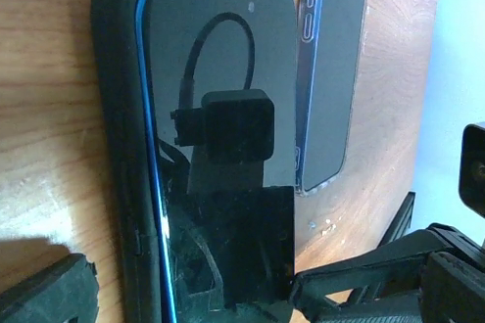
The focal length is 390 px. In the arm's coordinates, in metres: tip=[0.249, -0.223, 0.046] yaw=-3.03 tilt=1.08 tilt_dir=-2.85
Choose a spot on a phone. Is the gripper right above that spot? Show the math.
Phone: at (220, 165)
Where the gripper would land: (182, 252)
Error right in the picture ≈ 0.017 m
Error up in the picture ≈ 0.020 m
Picture right, in the arm's axes = (cos(yaw), sin(yaw)) = (cos(-3.03), sin(-3.03)) = (-0.994, -0.111)
Picture up, in the arm's axes = (-sin(yaw), cos(yaw)) = (0.111, -0.994)
Move = error right × picture right + error up × picture up = 0.017 × (-0.994, -0.111) + 0.020 × (0.111, -0.994) = (-0.015, -0.022) m
New position = tip + move = (0.249, -0.223) + (-0.015, -0.022) = (0.234, -0.245) m
Distance to move = √((-0.015)² + (-0.022)²) = 0.027 m
Lined up (within 0.02 m)? 0.027 ≥ 0.02, so no
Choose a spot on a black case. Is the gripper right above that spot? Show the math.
Black case: at (119, 147)
Where the gripper would land: (182, 252)
Error right in the picture ≈ -0.011 m
Error up in the picture ≈ 0.032 m
Picture right, in the arm's axes = (cos(yaw), sin(yaw)) = (cos(-3.03), sin(-3.03)) = (-0.994, -0.111)
Picture up, in the arm's axes = (-sin(yaw), cos(yaw)) = (0.111, -0.994)
Move = error right × picture right + error up × picture up = -0.011 × (-0.994, -0.111) + 0.032 × (0.111, -0.994) = (0.014, -0.031) m
New position = tip + move = (0.249, -0.223) + (0.014, -0.031) = (0.263, -0.254) m
Distance to move = √(0.014² + (-0.031)²) = 0.034 m
Lined up (within 0.02 m)? 0.034 ≥ 0.02, so no
